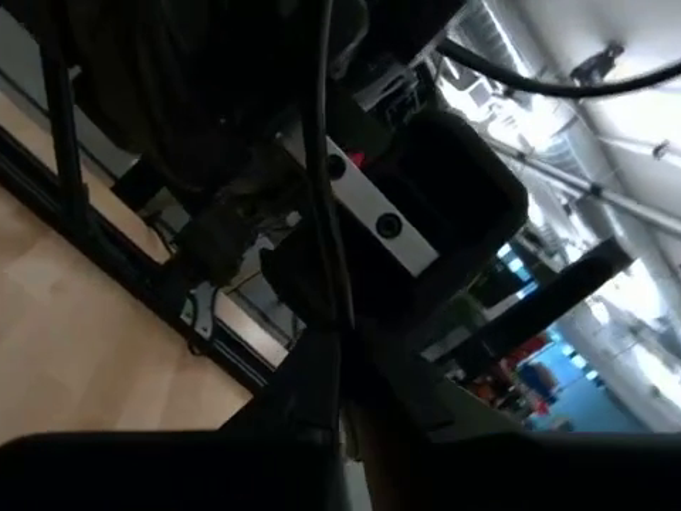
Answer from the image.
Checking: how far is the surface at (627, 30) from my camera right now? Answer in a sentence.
The estimated depth of the surface at (627, 30) from the camera is 3400 millimetres.

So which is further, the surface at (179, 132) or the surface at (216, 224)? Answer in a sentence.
Seen from the camera, of the surface at (179, 132) and the surface at (216, 224) the further one is the surface at (216, 224).

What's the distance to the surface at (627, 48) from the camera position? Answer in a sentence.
The distance between the lens and the surface at (627, 48) is 3515 millimetres.

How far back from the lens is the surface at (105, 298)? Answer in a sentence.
In camera coordinates, the surface at (105, 298) has a depth of 515 millimetres.

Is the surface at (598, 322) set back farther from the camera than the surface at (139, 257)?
yes

